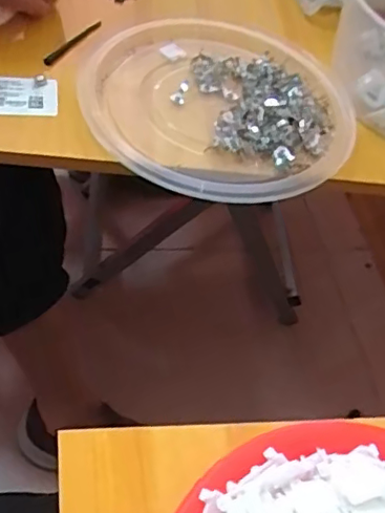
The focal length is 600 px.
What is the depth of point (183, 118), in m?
0.51
